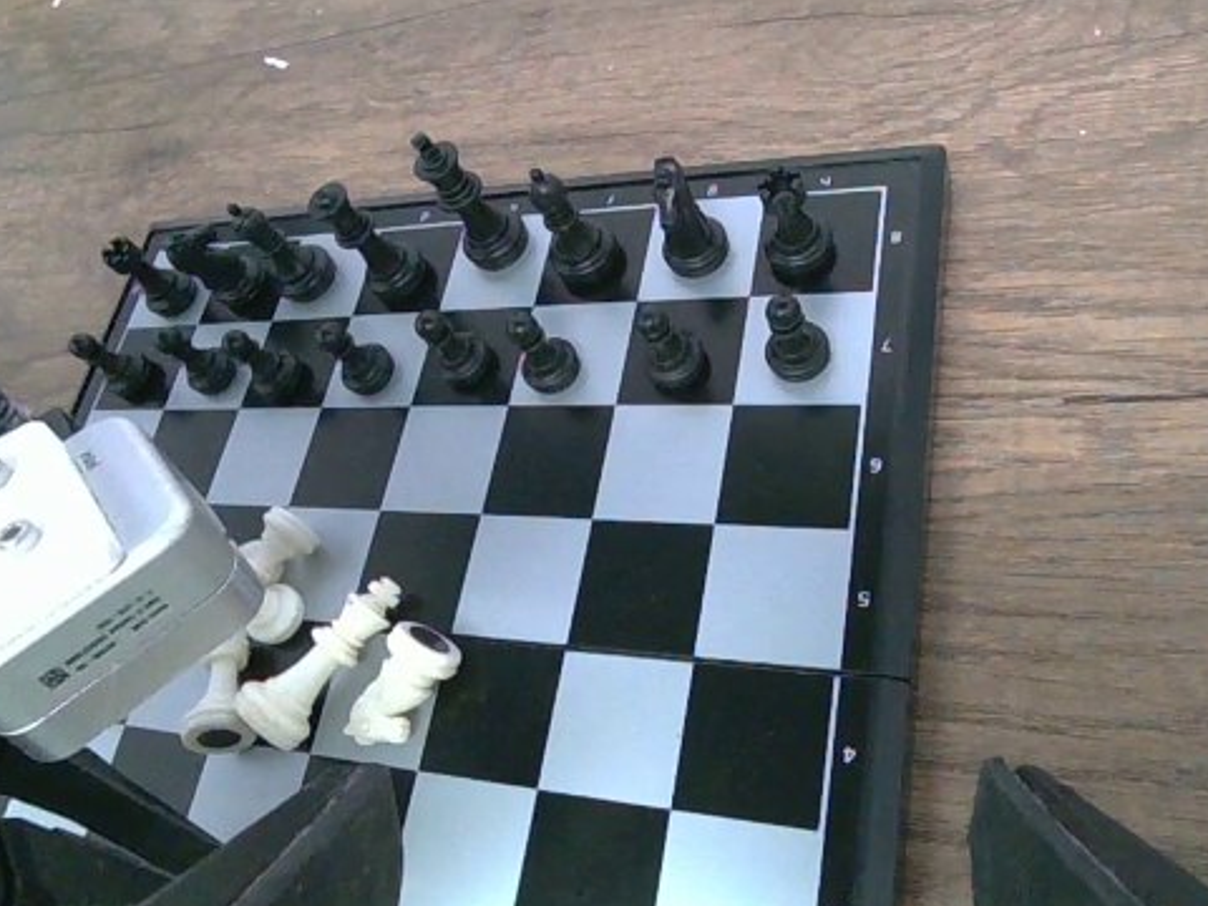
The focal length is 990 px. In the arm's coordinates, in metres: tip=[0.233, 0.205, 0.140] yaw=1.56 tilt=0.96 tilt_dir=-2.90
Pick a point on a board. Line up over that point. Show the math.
Board: pixel (653, 781)
Spot straight below the gripper: (873, 903)
Gap right in the picture ≈ -0.044 m
Gap up in the picture ≈ 0.025 m
Picture right, in the arm's axes = (cos(yaw), sin(yaw)) = (cos(1.56), sin(1.56)) = (0.011, 1.000)
Picture up, in the arm's axes = (-sin(yaw), cos(yaw)) = (-1.000, 0.011)
Move = gap right * picture right + gap up * picture up = -0.044 * (0.011, 1.000) + 0.025 * (-1.000, 0.011) = (-0.025, -0.044) m
Goal = tip + move = (0.233, 0.205) + (-0.025, -0.044) = (0.208, 0.161) m
Length of the move = sqrt((-0.025)^2 + (-0.044)^2) = 0.051 m
Lined up already (within 0.02 m)? 0.051 >= 0.02, so no
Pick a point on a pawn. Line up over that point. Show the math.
Pawn: pixel (799, 346)
Spot straight below the gripper: (873, 903)
Gap right in the picture ≈ -0.005 m
Gap up in the picture ≈ 0.121 m
Picture right, in the arm's axes = (cos(yaw), sin(yaw)) = (cos(1.56), sin(1.56)) = (0.011, 1.000)
Picture up, in the arm's axes = (-sin(yaw), cos(yaw)) = (-1.000, 0.011)
Move = gap right * picture right + gap up * picture up = -0.005 * (0.011, 1.000) + 0.121 * (-1.000, 0.011) = (-0.121, -0.004) m
Goal = tip + move = (0.233, 0.205) + (-0.121, -0.004) = (0.112, 0.201) m
Length of the move = sqrt((-0.121)^2 + (-0.004)^2) = 0.121 m
Lined up already (within 0.02 m)? 0.121 >= 0.02, so no
